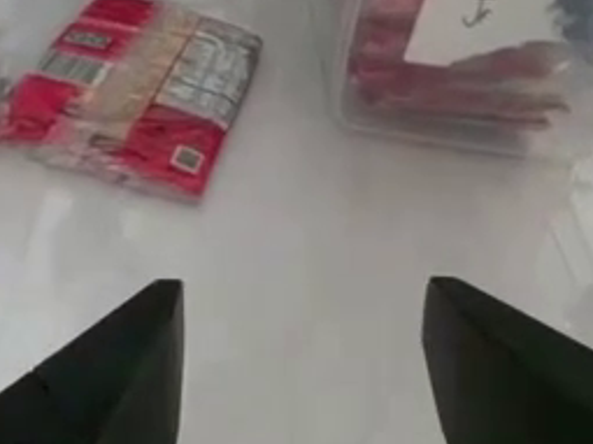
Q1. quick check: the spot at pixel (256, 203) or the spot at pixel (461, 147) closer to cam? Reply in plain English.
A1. Measured from the camera, the closer of the spot at pixel (256, 203) and the spot at pixel (461, 147) is the spot at pixel (256, 203).

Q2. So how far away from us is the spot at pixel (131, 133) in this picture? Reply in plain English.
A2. The distance from the camera to the spot at pixel (131, 133) is 33.9 cm.

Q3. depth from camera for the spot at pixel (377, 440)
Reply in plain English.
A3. From the lens, the spot at pixel (377, 440) is about 25.9 cm away.

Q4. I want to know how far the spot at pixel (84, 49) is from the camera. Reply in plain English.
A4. The distance between the lens and the spot at pixel (84, 49) is 38.2 cm.

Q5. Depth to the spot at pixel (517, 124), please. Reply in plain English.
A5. The spot at pixel (517, 124) appears at a camera distance of 41.6 cm.

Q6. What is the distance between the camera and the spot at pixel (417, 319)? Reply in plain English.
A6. The picture puts the spot at pixel (417, 319) at a depth of 30.9 cm.

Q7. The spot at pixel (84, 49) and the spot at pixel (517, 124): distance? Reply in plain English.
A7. The distance of the spot at pixel (84, 49) from the spot at pixel (517, 124) is about 23.4 cm.

